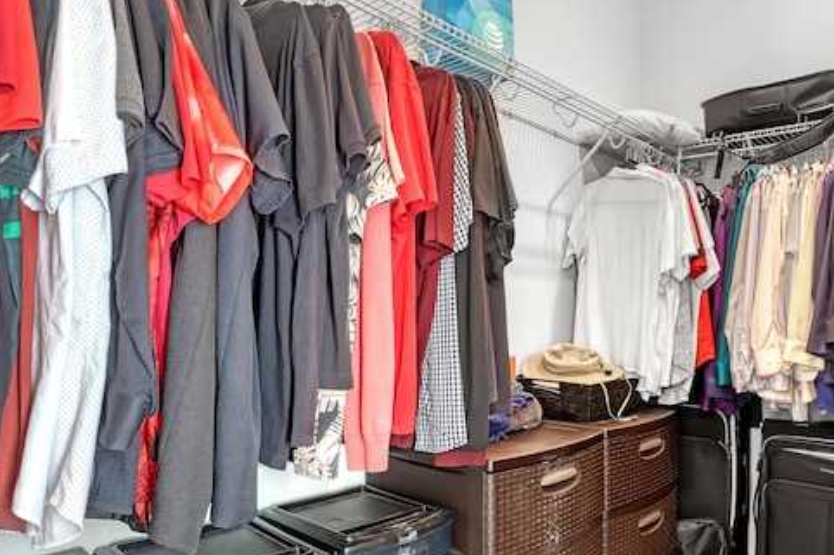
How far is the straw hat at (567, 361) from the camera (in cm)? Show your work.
Edge pixels: (522, 364), (625, 372)
Real span: about 35.6 cm
Apparent span = sqrt((625 - 522)^2 + (372 - 364)^2) = 103 px
Focal length: about 640 px
Depth = focal length * real span / apparent span = 640 * 35.6 / 103 = 221.2 cm
